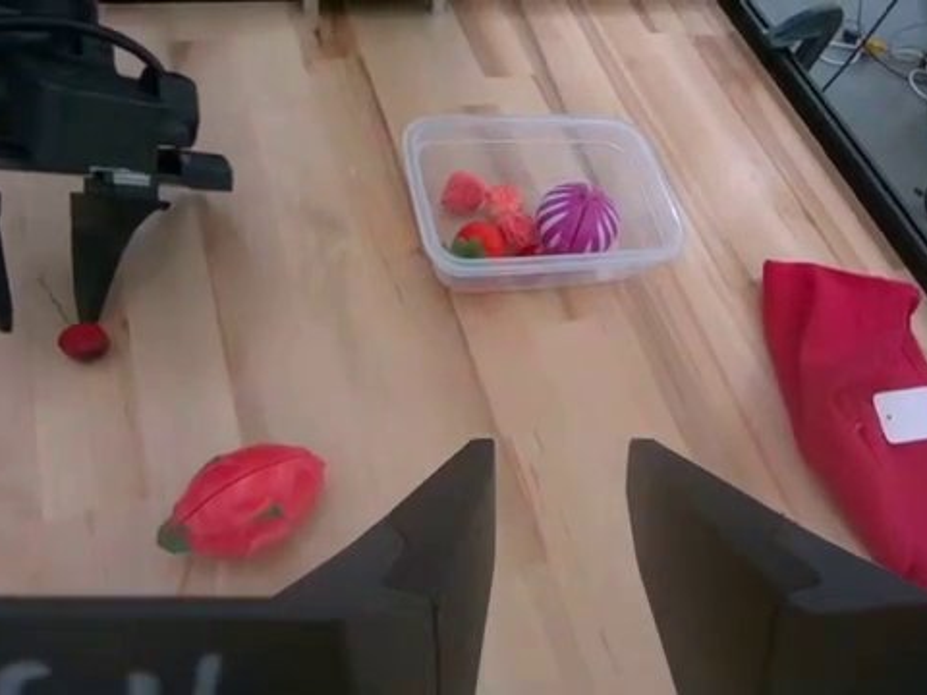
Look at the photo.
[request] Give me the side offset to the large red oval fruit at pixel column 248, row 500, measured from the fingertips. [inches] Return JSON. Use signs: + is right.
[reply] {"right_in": -5.0}
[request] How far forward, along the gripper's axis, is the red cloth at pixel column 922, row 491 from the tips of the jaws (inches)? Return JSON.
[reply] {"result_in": 9.8}
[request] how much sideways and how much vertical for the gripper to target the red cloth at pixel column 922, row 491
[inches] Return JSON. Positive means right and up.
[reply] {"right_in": 10.1, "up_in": -6.7}
